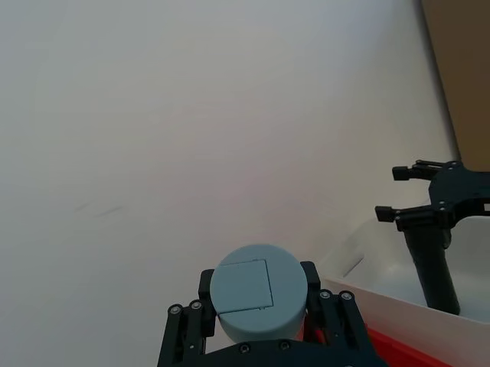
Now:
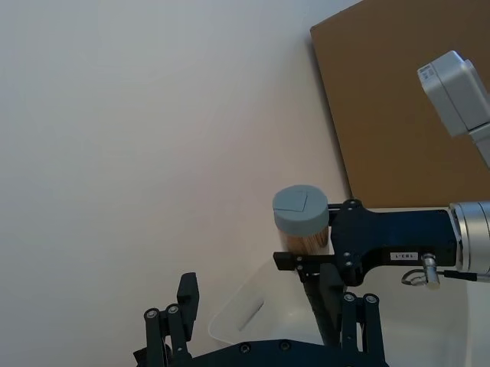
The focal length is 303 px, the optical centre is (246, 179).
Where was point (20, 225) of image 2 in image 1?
[177, 184]
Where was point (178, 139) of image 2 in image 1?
[284, 112]
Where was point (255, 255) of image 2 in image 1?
[354, 216]
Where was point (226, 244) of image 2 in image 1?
[327, 204]
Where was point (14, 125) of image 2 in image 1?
[169, 111]
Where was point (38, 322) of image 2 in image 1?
[193, 255]
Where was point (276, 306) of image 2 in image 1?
[376, 260]
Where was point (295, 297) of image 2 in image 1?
[395, 254]
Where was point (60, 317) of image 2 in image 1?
[206, 253]
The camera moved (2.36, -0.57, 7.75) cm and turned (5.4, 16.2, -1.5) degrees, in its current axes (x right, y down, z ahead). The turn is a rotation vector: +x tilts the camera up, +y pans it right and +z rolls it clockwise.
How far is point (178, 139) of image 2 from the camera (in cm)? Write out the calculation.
In image 1: (284, 112)
Lens distortion: small
Corrected for the turn = (284, 112) rotated by (-5.4, -16.2, 1.5) degrees = (199, 141)
Disparity in x = 199 - 178 = 21 px
Pixels from centre = 199 - 246 = -47 px
Depth = (focal length × move right - pixels from centre × move ahead) / disparity = (303 × 2.36 - (-47) × 7.75) / 21 = (715.08 - (-364.25)) / 21 = 1079.33 / 21 = 51.4 cm
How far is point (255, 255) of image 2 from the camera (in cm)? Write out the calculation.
In image 1: (354, 216)
Lens distortion: small
Corrected for the turn = (354, 216) rotated by (-5.4, -16.2, 1.5) degrees = (264, 244)
Disparity in y = 244 - 255 = -11 px
Pixels from centre = 244 - 179 = 65 px
Depth = (focal length × move down - pixels from centre × move ahead) / disparity = (303 × (-0.57) - 65 × 7.75) / (-11) = (-172.71 - 503.75) / (-11) = -676.46 / (-11) = 61.5 cm
